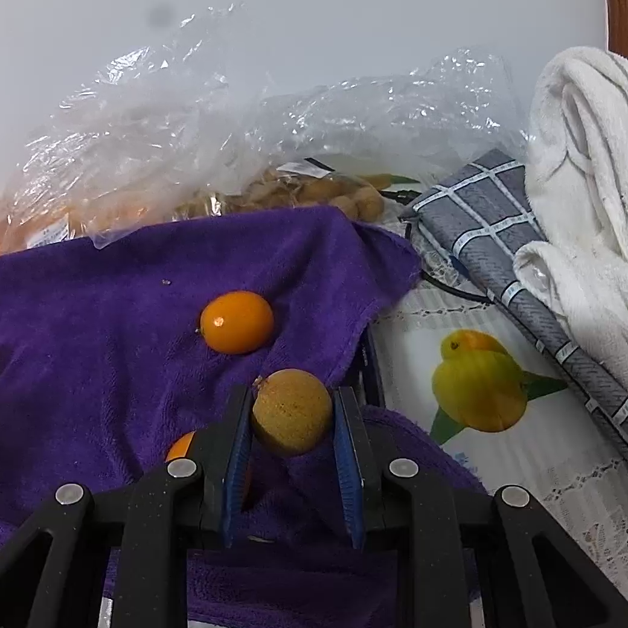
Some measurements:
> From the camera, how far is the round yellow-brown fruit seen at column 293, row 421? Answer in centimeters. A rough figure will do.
10 centimeters
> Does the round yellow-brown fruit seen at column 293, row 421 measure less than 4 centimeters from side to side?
Yes
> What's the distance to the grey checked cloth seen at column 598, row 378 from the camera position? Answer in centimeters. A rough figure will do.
12 centimeters
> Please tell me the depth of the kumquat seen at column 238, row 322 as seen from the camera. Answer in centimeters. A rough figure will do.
18 centimeters
